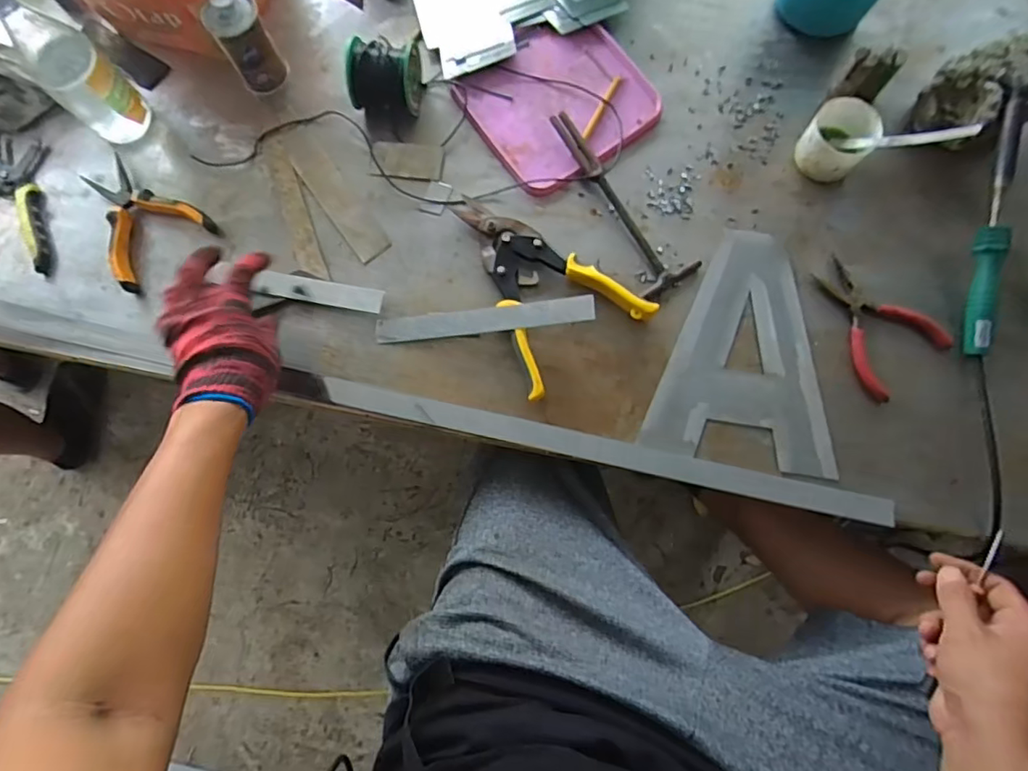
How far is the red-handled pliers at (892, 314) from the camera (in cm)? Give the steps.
Opposite edges: (832, 254), (886, 402)
Actual span across the view ~ 16.0 cm
Span in the image = sqrt((886 - 832)**2 + (402 - 254)**2) = 158 px
Focal length ~ 570 px
Distance = focal length * actual span / span in the image = 570 * 16.0 / 158 = 57.7 cm
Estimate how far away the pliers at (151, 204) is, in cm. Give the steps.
Opposite edges: (79, 175), (221, 235)
Actual span across the view ~ 16.5 cm
Span in the image = sqrt((221 - 79)**2 + (235 - 175)**2) = 154 px
Distance = focal length * actual span / span in the image = 570 * 16.5 / 154 = 61.1 cm
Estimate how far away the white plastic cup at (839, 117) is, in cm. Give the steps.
Opposite edges: (864, 100), (809, 179)
Actual span across the view ~ 10.0 cm
Span in the image = sqrt((864 - 809)**2 + (179 - 100)**2) = 96 px
Distance = focal length * actual span / span in the image = 570 * 10.0 / 96 = 59.4 cm
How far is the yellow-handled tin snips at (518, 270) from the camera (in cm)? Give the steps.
Opposite edges: (452, 208), (658, 310)
Actual span across the view ~ 23.8 cm
Span in the image = sqrt((658 - 452)**2 + (310 - 208)**2) = 230 px
Distance = focal length * actual span / span in the image = 570 * 23.8 / 230 = 59.0 cm
